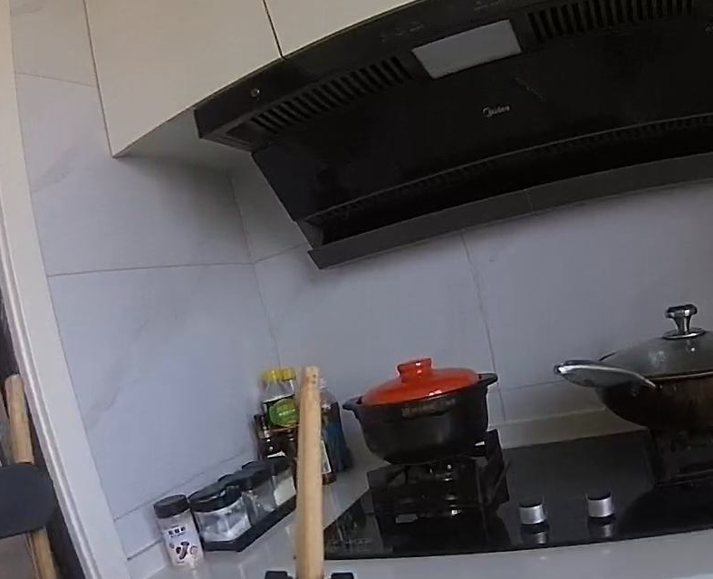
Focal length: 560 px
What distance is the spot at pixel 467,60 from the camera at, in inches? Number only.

33.6

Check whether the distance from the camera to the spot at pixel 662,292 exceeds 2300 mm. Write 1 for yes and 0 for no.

0

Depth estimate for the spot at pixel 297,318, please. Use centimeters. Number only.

126.3

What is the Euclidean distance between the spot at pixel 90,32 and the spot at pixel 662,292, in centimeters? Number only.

123.6

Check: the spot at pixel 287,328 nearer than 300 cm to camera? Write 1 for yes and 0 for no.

1

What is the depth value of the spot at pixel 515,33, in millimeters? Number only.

781

